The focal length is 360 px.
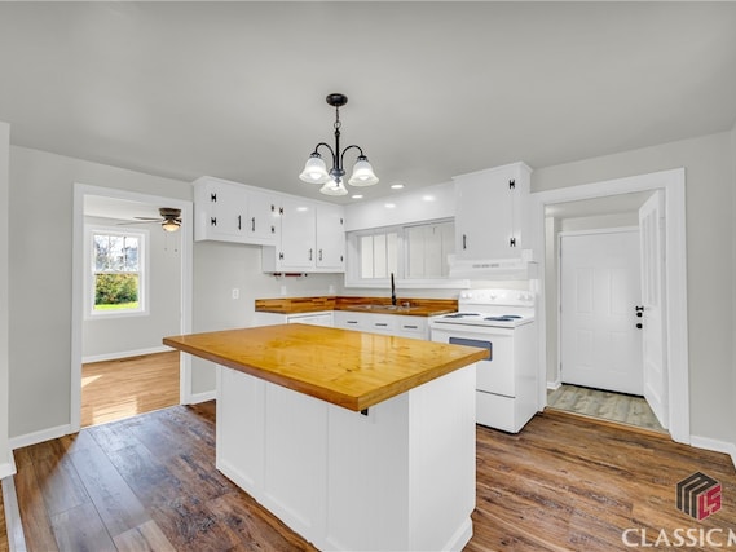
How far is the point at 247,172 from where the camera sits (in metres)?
3.43

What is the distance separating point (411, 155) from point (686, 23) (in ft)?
5.79

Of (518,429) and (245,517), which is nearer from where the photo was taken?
(245,517)

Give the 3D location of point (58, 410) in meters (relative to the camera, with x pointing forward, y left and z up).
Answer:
(2.94, 2.51, -1.09)

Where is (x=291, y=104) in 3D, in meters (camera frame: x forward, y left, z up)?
(2.09, 0.44, 1.00)

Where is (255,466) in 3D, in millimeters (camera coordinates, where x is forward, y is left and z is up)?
(2044, 636, -1075)

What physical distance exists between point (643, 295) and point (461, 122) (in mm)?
2640

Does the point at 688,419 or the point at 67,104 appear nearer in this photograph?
the point at 67,104

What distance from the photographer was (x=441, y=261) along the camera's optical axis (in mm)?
4123

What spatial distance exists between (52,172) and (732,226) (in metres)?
5.13

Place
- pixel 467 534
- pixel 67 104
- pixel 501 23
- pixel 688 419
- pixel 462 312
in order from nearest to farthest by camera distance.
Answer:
pixel 501 23 < pixel 467 534 < pixel 67 104 < pixel 688 419 < pixel 462 312

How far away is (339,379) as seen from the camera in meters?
1.26

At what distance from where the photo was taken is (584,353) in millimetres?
4202

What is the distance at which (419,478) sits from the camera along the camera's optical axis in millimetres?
1397

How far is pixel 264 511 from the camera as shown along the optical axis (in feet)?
6.40

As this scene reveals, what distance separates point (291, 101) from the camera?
6.78 feet

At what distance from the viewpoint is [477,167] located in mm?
3291

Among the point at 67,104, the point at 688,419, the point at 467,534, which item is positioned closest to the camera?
the point at 467,534

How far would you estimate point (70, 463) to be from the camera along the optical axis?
2.49 meters

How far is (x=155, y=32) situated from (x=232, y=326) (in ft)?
9.99

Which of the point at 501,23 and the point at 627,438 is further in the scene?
the point at 627,438

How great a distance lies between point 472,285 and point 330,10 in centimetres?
300

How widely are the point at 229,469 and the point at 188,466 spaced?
40 cm
